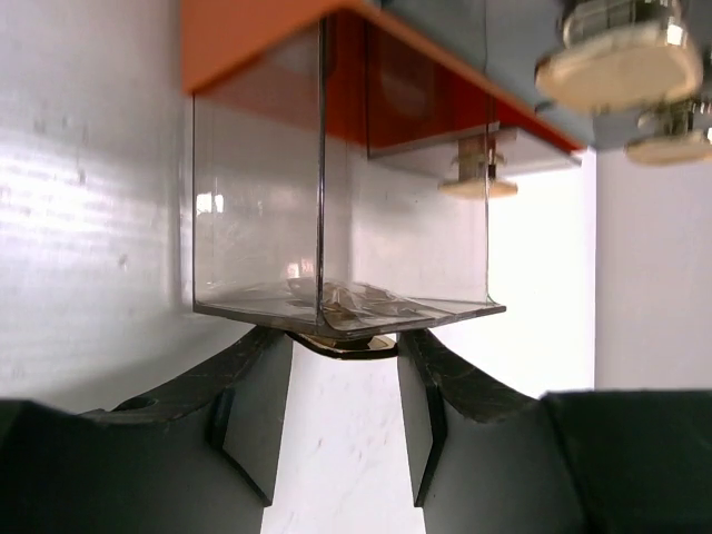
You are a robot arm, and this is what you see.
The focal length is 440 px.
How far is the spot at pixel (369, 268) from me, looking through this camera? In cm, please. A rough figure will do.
approximately 20 cm
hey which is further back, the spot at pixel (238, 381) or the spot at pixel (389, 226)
the spot at pixel (389, 226)
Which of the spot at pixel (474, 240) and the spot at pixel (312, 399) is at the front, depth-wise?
the spot at pixel (312, 399)
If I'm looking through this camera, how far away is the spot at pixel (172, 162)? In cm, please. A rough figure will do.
approximately 13 cm
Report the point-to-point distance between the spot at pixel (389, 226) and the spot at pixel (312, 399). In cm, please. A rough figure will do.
approximately 9 cm
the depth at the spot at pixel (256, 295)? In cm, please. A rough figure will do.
approximately 14 cm
